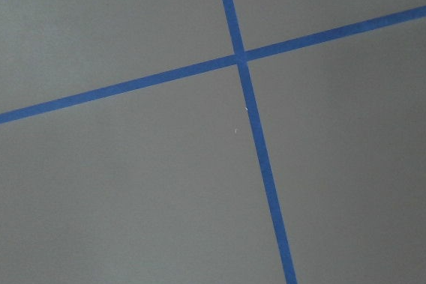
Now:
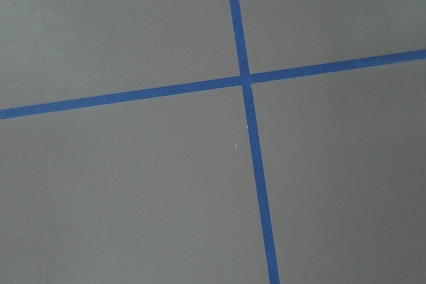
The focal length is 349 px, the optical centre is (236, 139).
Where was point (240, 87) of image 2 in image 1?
[235, 66]
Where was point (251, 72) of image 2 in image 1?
[246, 49]
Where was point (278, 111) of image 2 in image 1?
[279, 88]
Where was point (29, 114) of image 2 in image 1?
[22, 117]
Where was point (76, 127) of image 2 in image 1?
[69, 126]
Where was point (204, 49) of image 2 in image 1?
[193, 29]
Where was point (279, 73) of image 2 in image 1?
[276, 47]
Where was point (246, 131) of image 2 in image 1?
[246, 114]
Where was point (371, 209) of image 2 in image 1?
[390, 186]
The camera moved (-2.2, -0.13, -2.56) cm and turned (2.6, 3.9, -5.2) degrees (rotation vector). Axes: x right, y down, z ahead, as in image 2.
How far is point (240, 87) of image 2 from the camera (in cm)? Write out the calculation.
In image 1: (235, 66)
Lens distortion: small
With the camera's turn undone = (235, 66) rotated by (-2.6, -3.9, 5.2) degrees = (217, 81)
Shift in x = 217 - 240 = -23 px
Pixels from centre = 217 - 236 = -19 px
Depth = (focal length · move right - pixels from centre · move ahead) / shift = (349 · (-2.2) - (-19) · (-2.56)) / (-23) = (-767.8 - 48.64) / (-23) = -816.44 / (-23) = 35.5 cm
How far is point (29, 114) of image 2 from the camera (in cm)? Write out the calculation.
In image 1: (22, 117)
Lens distortion: small
With the camera's turn undone = (22, 117) rotated by (-2.6, -3.9, 5.2) degrees = (-9, 111)
Shift in x = -9 - 29 = -38 px
Pixels from centre = -9 - 236 = -245 px
Depth = (focal length · move right - pixels from centre · move ahead) / shift = (349 · (-2.2) - (-245) · (-2.56)) / (-38) = (-767.8 - 627.2) / (-38) = -1395 / (-38) = 36.7 cm
